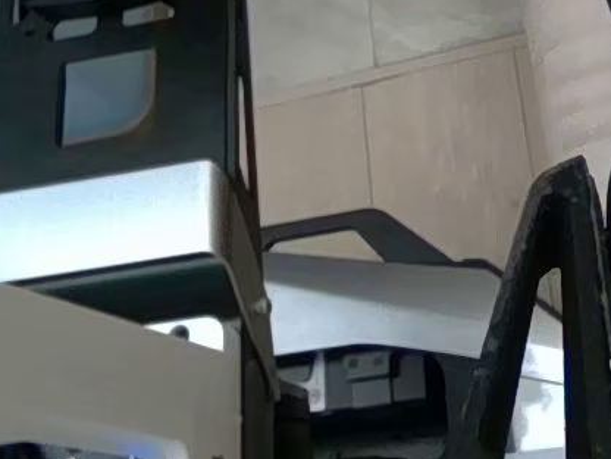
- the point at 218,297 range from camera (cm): 52.4
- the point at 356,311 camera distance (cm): 88.7
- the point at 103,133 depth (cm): 58.9
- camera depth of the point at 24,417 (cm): 35.5
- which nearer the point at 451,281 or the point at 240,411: point at 240,411
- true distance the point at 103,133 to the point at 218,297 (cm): 13.3
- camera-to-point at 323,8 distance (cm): 138.0
